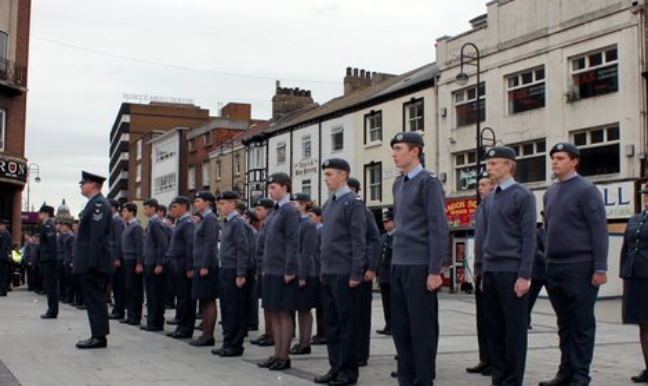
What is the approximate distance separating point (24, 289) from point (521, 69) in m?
20.2

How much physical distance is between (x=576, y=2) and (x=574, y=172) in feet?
77.6

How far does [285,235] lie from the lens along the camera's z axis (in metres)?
9.61

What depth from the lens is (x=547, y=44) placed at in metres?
31.1

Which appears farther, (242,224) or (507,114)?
(507,114)

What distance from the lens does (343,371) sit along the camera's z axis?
26.8 ft

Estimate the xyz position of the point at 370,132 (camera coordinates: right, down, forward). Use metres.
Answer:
(2.31, -2.99, 41.15)

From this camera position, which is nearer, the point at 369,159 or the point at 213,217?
the point at 213,217

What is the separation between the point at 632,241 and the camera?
354 inches

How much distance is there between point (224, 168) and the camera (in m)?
58.8

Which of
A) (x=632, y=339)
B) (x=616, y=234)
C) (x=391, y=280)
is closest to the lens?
(x=391, y=280)

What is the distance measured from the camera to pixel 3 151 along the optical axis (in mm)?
36043

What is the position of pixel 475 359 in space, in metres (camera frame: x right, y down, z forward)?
(1.90, 2.08, 10.61)

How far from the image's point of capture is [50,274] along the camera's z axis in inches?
644

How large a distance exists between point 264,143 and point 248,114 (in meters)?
16.7

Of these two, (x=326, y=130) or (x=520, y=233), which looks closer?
(x=520, y=233)

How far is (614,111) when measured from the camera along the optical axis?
28520mm

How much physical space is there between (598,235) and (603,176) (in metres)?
21.9

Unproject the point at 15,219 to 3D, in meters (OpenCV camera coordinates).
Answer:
(-13.98, 1.20, 37.49)

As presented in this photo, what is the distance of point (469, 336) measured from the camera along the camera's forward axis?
44.6ft

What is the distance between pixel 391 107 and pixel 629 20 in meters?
13.7

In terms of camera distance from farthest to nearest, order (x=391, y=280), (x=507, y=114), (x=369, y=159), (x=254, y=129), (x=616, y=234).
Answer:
(x=254, y=129) → (x=369, y=159) → (x=507, y=114) → (x=616, y=234) → (x=391, y=280)

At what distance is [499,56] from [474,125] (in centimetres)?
302
